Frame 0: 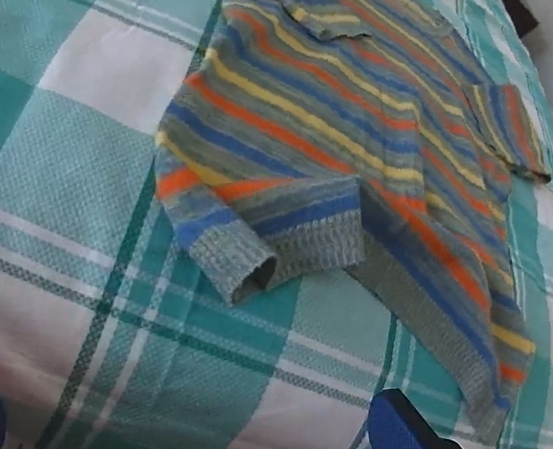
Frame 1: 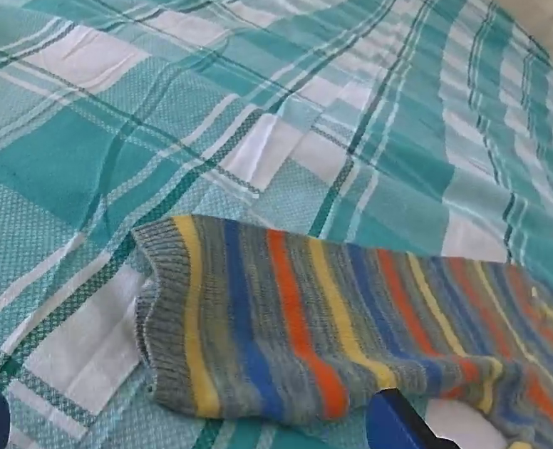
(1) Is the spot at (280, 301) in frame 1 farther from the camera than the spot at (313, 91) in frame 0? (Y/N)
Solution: N
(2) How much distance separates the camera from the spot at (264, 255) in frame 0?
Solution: 187 mm
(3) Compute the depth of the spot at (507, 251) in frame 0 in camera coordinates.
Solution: 393 mm
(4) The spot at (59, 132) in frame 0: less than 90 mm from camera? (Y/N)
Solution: N
